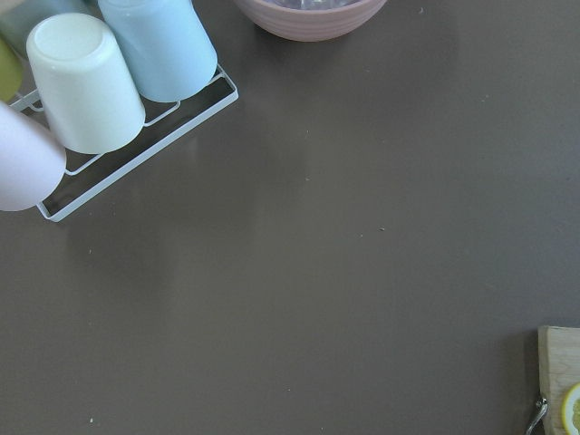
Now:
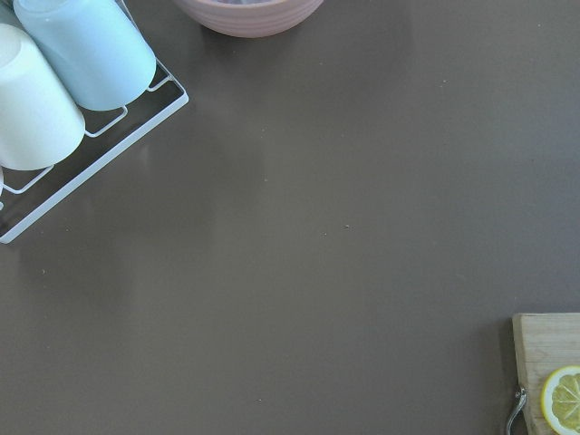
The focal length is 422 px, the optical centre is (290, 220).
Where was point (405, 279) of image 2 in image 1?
[436, 284]
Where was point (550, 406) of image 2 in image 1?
[570, 417]
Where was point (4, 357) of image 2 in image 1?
[48, 329]
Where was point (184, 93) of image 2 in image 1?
[235, 90]
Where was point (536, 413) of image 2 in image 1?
[556, 423]
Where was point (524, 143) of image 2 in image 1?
[560, 161]
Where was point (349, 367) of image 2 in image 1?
[376, 365]
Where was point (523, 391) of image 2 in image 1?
[544, 401]
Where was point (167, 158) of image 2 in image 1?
[213, 151]
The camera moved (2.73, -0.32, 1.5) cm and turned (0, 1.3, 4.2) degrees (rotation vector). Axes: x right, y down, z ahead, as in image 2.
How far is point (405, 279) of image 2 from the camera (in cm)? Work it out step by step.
Same point in image 1: (436, 284)
Lens distortion: small
Corrected for the turn = (436, 284) rotated by (0, -1.3, -4.2) degrees = (430, 273)
Disparity in x = 430 − 405 = 25 px
Pixels from centre = 430 − 290 = 140 px
Depth = (focal length × move right − pixels from centre × move ahead) ÷ disparity = (422 × 2.73 − 140 × 1.5) ÷ 25 = (1152.06 − 210) ÷ 25 = 942.06 ÷ 25 = 37.7 cm
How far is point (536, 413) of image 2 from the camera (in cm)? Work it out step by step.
Same point in image 1: (556, 423)
Lens distortion: small
Corrected for the turn = (556, 423) rotated by (0, -1.3, -4.2) degrees = (557, 401)
Disparity in x = 557 − 536 = 21 px
Pixels from centre = 557 − 290 = 267 px
Depth = (focal length × move right − pixels from centre × move ahead) ÷ disparity = (422 × 2.73 − 267 × 1.5) ÷ 21 = (1152.06 − 400.5) ÷ 21 = 751.56 ÷ 21 = 35.8 cm
